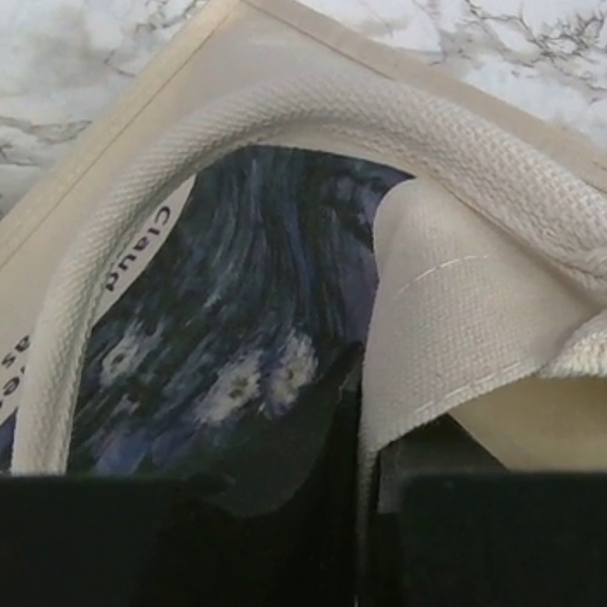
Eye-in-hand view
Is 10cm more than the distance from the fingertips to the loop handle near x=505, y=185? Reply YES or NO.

YES

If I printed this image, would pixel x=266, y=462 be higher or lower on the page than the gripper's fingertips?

lower

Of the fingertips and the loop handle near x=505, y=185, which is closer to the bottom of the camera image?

the fingertips

